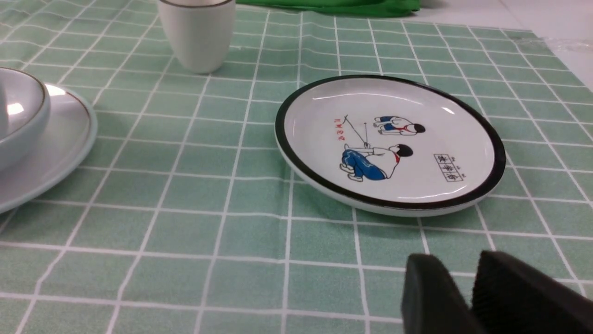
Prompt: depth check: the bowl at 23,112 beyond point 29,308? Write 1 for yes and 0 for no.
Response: 1

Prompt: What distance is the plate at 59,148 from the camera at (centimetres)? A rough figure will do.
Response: 31 centimetres

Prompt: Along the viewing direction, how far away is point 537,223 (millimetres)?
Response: 294 millimetres

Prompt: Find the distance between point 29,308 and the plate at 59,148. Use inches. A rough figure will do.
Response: 5 inches

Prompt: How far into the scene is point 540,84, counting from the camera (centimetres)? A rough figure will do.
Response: 44 centimetres

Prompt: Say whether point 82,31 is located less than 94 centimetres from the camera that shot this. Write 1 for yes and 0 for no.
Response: 1

